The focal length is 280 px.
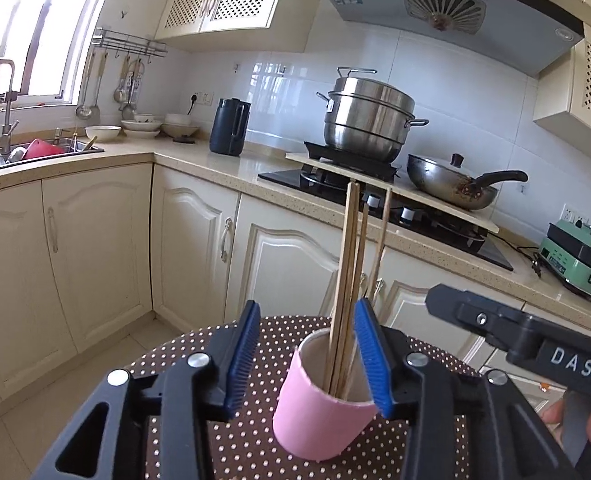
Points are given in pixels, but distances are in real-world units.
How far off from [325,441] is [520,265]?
30.68 inches

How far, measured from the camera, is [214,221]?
79.8 cm

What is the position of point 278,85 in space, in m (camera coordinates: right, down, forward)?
(-0.084, -0.728, 1.169)

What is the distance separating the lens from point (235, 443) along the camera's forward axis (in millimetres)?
197

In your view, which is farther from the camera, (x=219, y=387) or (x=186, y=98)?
(x=186, y=98)

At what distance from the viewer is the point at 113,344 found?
0.901 meters

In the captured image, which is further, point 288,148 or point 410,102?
point 288,148

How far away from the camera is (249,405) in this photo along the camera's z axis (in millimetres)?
241

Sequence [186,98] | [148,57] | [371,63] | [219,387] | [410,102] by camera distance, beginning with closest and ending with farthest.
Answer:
[219,387] < [410,102] < [371,63] < [148,57] < [186,98]

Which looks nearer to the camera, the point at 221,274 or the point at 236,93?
the point at 221,274

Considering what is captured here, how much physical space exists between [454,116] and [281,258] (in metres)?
0.861

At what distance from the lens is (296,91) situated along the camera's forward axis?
114.3 centimetres

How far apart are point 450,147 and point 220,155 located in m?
0.899

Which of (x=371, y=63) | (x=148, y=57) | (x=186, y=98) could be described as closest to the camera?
(x=371, y=63)

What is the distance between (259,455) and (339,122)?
0.796 metres

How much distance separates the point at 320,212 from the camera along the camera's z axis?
641mm

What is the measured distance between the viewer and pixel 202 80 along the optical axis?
1317 millimetres

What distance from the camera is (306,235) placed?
683 millimetres

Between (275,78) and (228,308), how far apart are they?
1040 millimetres

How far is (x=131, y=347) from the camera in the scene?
93.1cm

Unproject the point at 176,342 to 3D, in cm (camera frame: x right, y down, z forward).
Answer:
(-14.1, 12.1, 29.1)

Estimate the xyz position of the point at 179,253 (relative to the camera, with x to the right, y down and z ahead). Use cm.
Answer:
(-40.7, 4.6, 91.5)

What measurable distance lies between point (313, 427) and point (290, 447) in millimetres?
55
